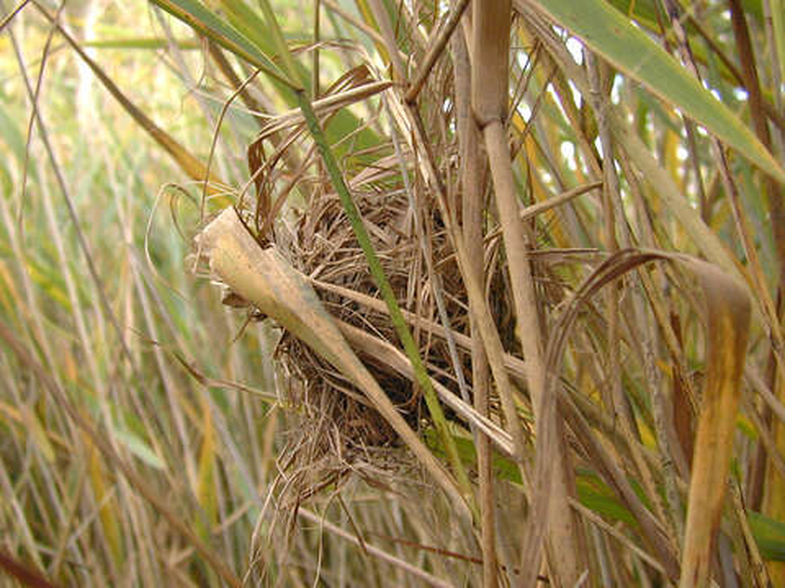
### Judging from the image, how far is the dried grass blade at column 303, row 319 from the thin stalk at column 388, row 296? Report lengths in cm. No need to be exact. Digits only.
4

